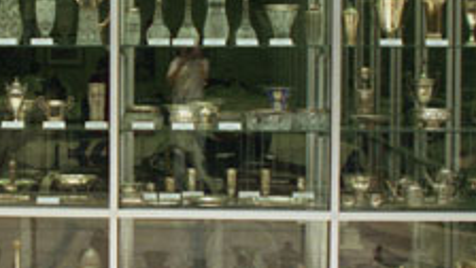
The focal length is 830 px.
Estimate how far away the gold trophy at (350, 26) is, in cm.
388.7
